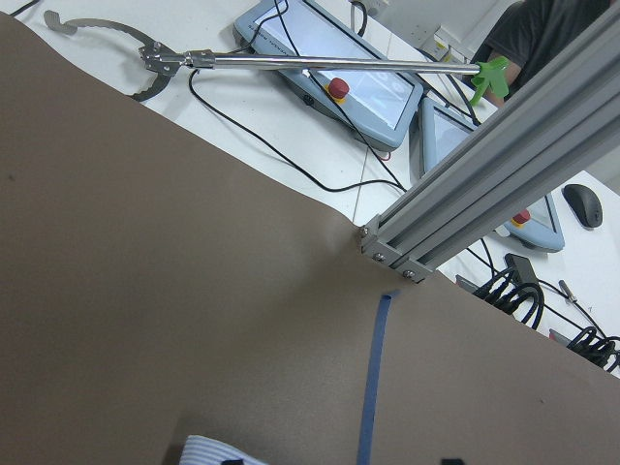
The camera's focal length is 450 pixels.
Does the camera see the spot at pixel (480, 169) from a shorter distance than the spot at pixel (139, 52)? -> Yes
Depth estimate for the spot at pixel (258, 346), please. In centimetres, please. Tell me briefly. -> Close to 29.9 centimetres.
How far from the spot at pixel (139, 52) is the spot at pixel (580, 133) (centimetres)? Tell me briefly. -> About 45.1 centimetres.
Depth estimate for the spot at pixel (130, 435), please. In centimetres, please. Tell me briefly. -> Close to 23.6 centimetres.
